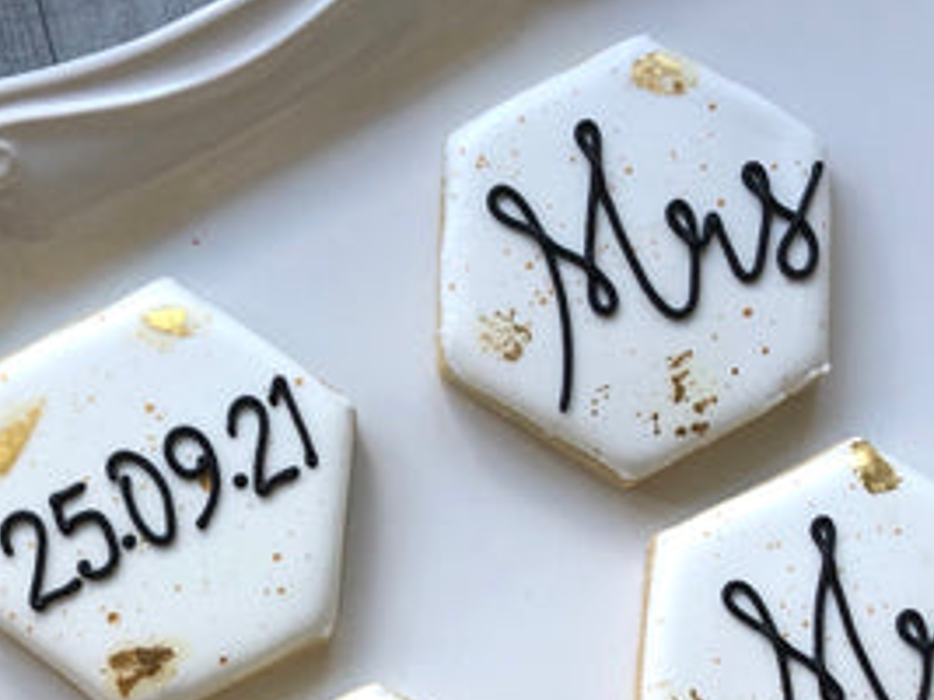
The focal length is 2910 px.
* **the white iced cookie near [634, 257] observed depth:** 45.2 cm
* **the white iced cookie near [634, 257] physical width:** 6.1 cm
